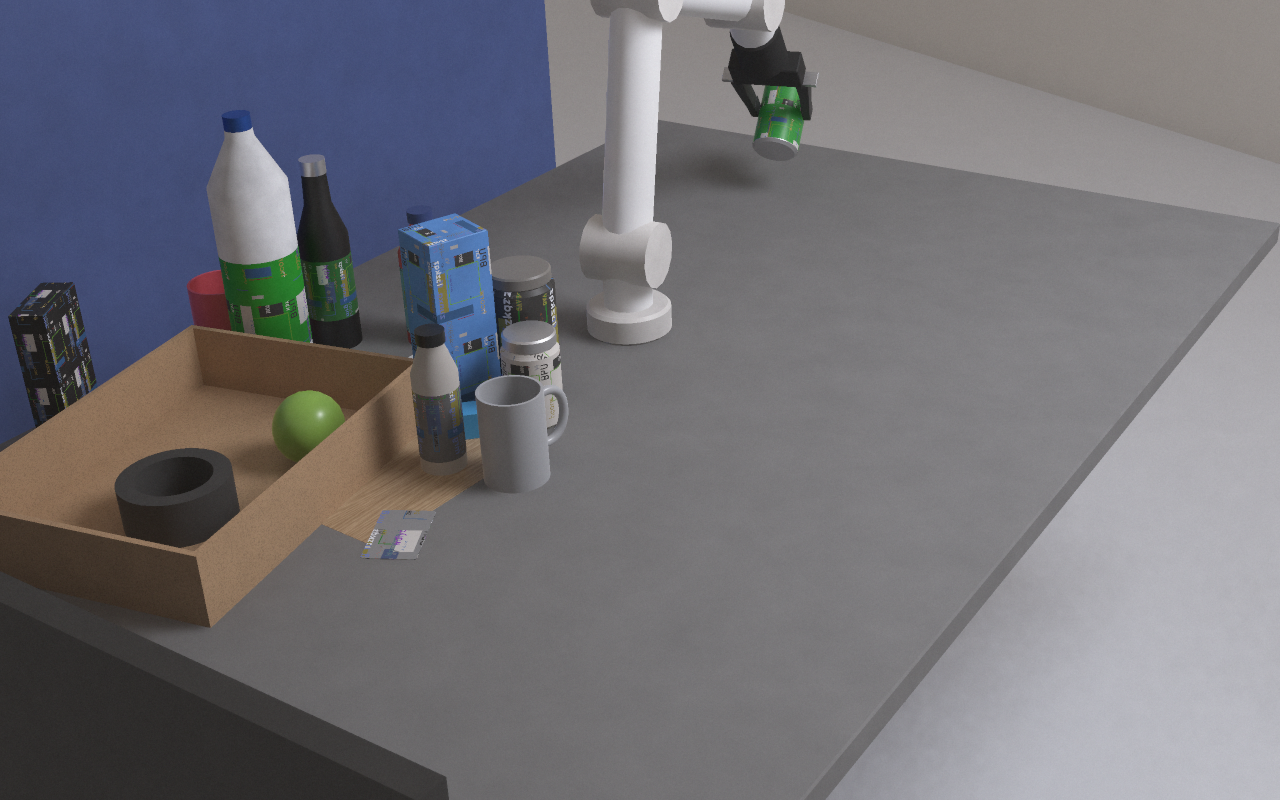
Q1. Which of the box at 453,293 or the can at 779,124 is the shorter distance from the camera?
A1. box

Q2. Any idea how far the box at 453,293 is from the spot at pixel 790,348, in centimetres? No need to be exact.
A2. 42

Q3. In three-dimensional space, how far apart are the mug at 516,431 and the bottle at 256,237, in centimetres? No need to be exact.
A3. 40

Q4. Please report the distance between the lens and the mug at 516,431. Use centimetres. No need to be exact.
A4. 154

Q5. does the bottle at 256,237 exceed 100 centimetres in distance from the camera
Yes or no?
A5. Yes

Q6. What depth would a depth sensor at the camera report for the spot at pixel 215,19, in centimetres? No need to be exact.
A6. 211

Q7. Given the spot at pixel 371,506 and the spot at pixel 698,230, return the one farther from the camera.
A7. spot at pixel 698,230

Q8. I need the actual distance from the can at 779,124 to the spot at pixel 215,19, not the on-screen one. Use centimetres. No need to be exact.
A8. 78

